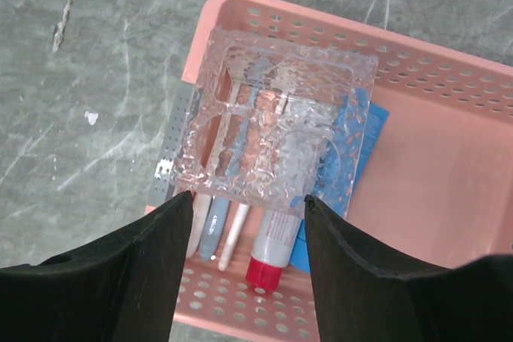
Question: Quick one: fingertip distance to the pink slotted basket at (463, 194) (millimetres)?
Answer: 233mm.

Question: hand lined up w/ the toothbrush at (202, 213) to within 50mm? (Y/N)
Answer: N.

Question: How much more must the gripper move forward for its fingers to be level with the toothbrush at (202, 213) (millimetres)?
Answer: 60mm.

